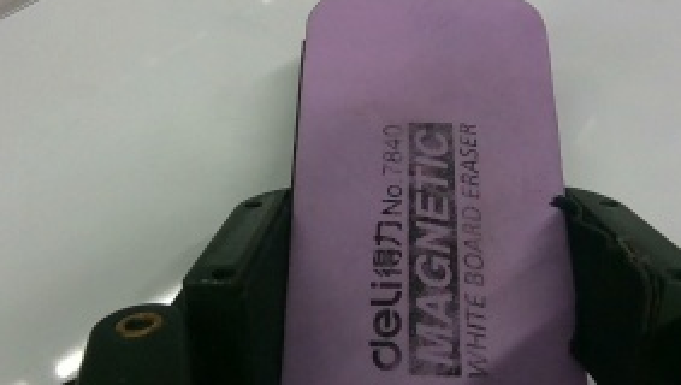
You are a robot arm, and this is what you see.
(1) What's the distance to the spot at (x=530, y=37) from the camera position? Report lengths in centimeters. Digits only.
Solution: 9.7
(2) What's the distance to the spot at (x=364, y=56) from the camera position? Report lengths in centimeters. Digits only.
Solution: 9.8
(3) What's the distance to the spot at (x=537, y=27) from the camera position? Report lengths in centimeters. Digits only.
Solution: 9.8
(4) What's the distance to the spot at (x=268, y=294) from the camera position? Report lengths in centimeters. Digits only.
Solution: 7.6
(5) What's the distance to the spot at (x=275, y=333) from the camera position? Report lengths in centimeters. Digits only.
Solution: 7.9
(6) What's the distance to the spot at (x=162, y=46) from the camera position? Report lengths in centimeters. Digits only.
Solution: 14.9
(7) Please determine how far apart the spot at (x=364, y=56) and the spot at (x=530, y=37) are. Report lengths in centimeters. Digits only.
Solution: 3.2
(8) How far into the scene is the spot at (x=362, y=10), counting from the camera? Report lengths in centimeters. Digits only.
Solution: 10.2
